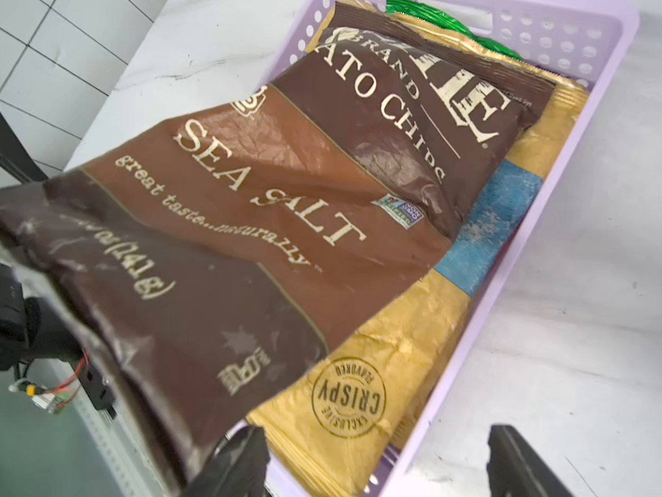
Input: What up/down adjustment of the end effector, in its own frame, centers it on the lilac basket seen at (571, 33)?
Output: 3.9 inches up
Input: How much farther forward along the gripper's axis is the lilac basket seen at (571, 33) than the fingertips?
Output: 8.3 inches
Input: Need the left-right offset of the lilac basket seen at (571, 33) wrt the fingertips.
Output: 5.1 inches to the right
